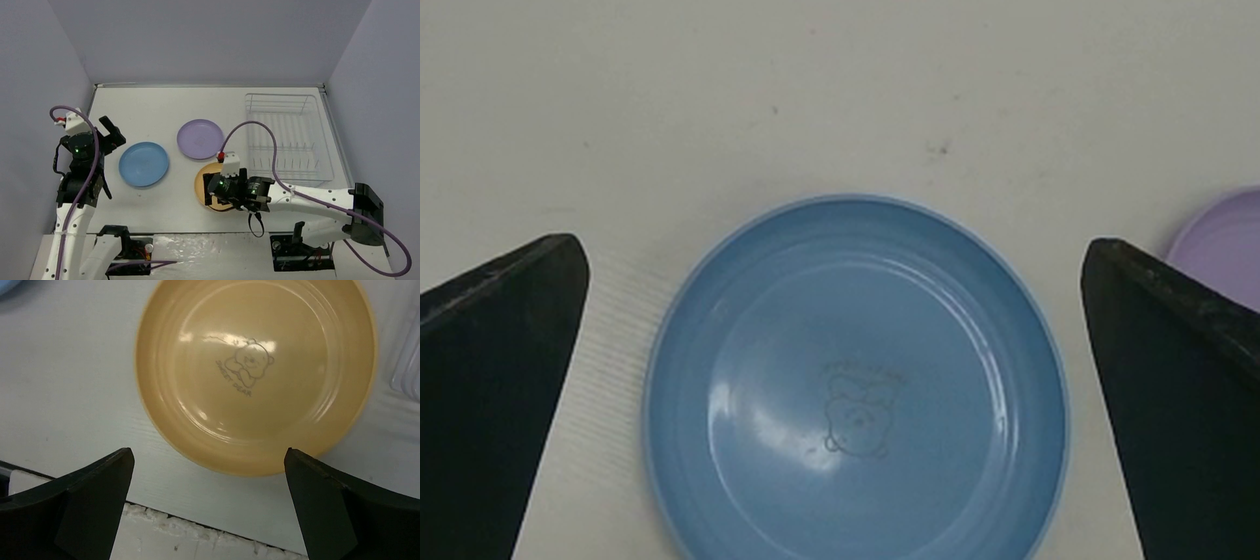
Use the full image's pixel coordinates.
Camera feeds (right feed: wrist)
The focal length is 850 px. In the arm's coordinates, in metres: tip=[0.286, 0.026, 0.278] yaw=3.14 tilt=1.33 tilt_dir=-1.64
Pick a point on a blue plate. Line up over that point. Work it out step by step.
Blue plate: at (860, 420)
Going straight down, the gripper lands at: (693, 427)
Error right in the image ≈ 0.076 m
Error up in the image ≈ 0.007 m
Image right, in the arm's axes = (cos(yaw), sin(yaw)) = (cos(3.14), sin(3.14)) = (-1.000, 0.002)
Image up, in the arm's axes = (-sin(yaw), cos(yaw)) = (-0.002, -1.000)
Move = error right * image right + error up * image up = 0.076 * (-1.000, 0.002) + 0.007 * (-0.002, -1.000) = (-0.076, -0.007) m
Goal = tip + move = (0.286, 0.026) + (-0.076, -0.007) = (0.210, 0.019) m
Length of the move = sqrt((-0.076)^2 + (-0.007)^2) = 0.076 m
Lined up before moving (within 0.02 m)? 0.076 >= 0.02, so no
